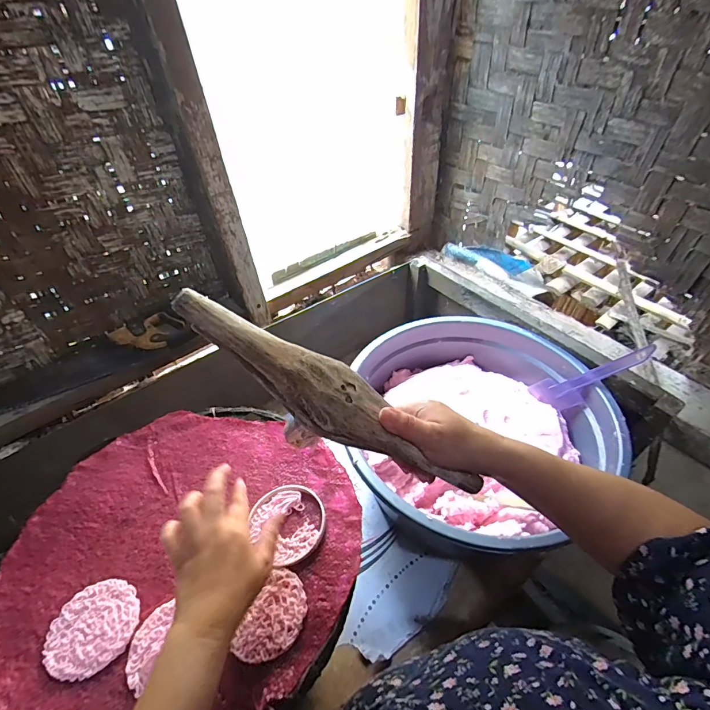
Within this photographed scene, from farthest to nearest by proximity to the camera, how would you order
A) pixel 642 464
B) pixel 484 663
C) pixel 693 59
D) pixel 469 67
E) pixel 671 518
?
pixel 469 67 → pixel 642 464 → pixel 693 59 → pixel 671 518 → pixel 484 663

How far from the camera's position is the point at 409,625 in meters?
0.545

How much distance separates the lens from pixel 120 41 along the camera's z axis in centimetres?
53.5

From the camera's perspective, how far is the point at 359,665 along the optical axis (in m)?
0.513

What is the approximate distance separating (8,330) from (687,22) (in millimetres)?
1088

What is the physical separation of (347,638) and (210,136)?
741 mm

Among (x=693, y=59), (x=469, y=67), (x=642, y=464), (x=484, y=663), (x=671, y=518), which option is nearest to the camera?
(x=484, y=663)

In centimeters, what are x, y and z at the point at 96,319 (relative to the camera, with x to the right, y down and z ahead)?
(-47.6, -6.6, 72.6)

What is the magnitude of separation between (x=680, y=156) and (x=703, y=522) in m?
0.541

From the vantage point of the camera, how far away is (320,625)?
1.221ft

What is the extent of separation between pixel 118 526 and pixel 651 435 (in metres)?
0.743

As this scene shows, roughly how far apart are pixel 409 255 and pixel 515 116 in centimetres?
39.0

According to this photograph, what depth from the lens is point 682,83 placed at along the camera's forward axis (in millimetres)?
538

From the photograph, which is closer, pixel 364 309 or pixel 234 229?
pixel 234 229

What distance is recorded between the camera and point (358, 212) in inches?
41.14

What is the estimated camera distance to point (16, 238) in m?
0.594

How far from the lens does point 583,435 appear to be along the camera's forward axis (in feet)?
2.052

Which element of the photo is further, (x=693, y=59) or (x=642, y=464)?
(x=642, y=464)

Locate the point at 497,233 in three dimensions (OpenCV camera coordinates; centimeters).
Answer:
(33.9, -28.7, 93.0)

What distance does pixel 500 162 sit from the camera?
32.30 inches

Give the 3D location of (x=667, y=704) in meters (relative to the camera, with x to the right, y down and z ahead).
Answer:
(0.167, 0.187, 0.207)

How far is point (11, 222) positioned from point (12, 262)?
0.205ft

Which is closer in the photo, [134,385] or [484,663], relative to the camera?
[484,663]
